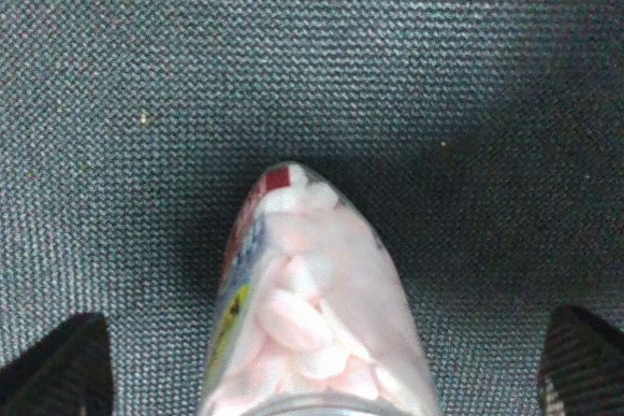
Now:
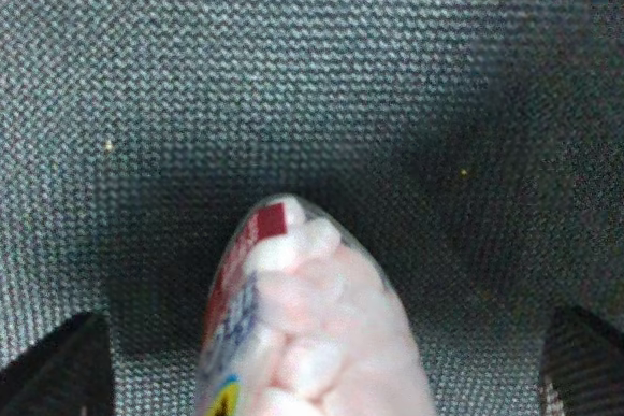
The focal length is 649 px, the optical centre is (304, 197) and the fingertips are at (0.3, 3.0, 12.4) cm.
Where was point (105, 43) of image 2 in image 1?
[143, 32]
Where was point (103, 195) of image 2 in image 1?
[137, 162]
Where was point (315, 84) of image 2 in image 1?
[315, 66]
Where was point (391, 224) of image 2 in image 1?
[382, 192]
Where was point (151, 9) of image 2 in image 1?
[181, 3]
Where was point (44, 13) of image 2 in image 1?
[94, 7]
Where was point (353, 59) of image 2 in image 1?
[347, 45]
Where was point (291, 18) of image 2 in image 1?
[294, 11]
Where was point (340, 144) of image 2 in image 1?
[337, 119]
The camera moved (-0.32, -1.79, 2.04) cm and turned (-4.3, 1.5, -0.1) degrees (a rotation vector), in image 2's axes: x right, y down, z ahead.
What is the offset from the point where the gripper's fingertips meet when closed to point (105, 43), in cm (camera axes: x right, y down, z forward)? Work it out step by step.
In image 1: (143, 32)
Lens distortion: small
Corrected for the turn = (143, 32) rotated by (4.3, -1.5, 0.1) degrees = (121, -23)
Parallax in y = -23 − 43 = -66 px
Pixels from centre = -23 − 197 = -220 px
Depth = (focal length × move down − pixels from centre × move ahead) ÷ parallax = (649 × (-1.79) − (-220) × 2.04) ÷ (-66) = (-1161.71 − (-448.8)) ÷ (-66) = -712.91 ÷ (-66) = 10.8 cm
Right of the camera = (x − centre x) × depth ÷ focal length = (105 − 304) × 10.8 ÷ 649 = -3.3 cm
Down from the camera = (y − centre y) × depth ÷ focal length = (43 − 197) × 10.8 ÷ 649 = -2.6 cm
Offset = (right, down, depth) − fingertips = (-3.3, -2.6, 10.8) − (0.3, 3.0, 12.4) = (-3.6, -5.6, -1.6) cm
Between the fingers? no
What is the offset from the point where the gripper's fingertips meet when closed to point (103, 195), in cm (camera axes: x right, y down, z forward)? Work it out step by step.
In image 1: (137, 162)
Lens distortion: small
Corrected for the turn = (137, 162) rotated by (4.3, -1.5, 0.1) degrees = (118, 112)
Parallax in y = 112 − 195 = -83 px
Pixels from centre = 112 − 197 = -85 px
Depth = (focal length × move down − pixels from centre × move ahead) ÷ parallax = (649 × (-1.79) − (-85) × 2.04) ÷ (-83) = (-1161.71 − (-173.4)) ÷ (-83) = -988.31 ÷ (-83) = 11.9 cm
Right of the camera = (x − centre x) × depth ÷ focal length = (103 − 304) × 11.9 ÷ 649 = -3.7 cm
Down from the camera = (y − centre y) × depth ÷ focal length = (195 − 197) × 11.9 ÷ 649 = 0.0 cm
Offset = (right, down, depth) − fingertips = (-3.7, 0.0, 11.9) − (0.3, 3.0, 12.4) = (-4.0, -3.0, -0.5) cm
Between the fingers? no
